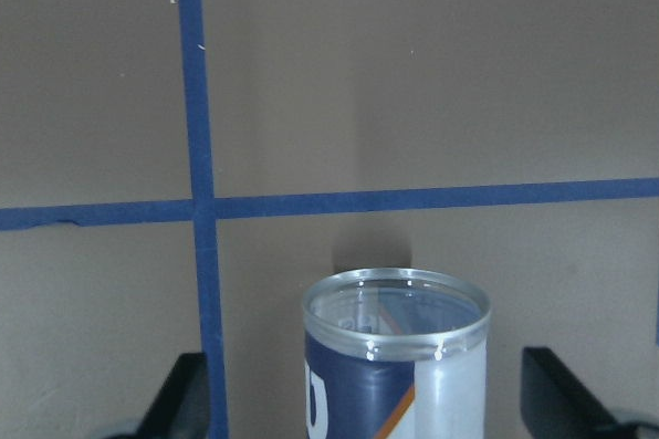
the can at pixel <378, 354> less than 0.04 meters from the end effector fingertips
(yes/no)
yes
